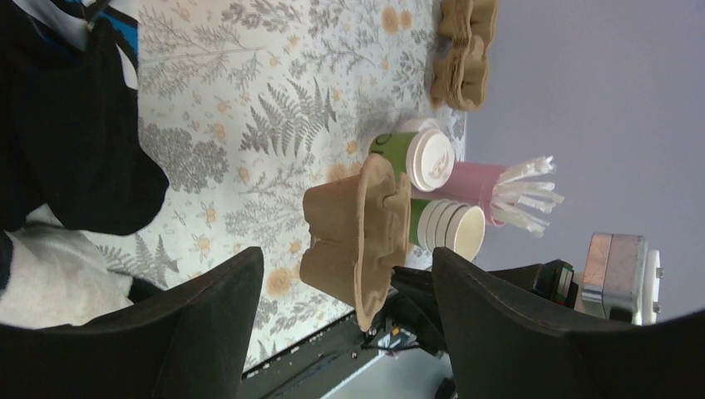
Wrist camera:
Operator: how much deeper in the frame is the takeout coffee @ <419, 155> than the carrier @ <357, 233>
A) 0.085 meters
B) 0.129 meters
C) 0.294 meters
D) 0.195 meters
Robot: C) 0.294 meters
Operator: Pick the nearer of point <541, 305> and point <469, 125>.
A) point <469, 125>
B) point <541, 305>
Robot: B) point <541, 305>
Operator: How far does the camera sit from point <508, 238>?
A) 0.851 meters
B) 0.566 meters
Robot: A) 0.851 meters
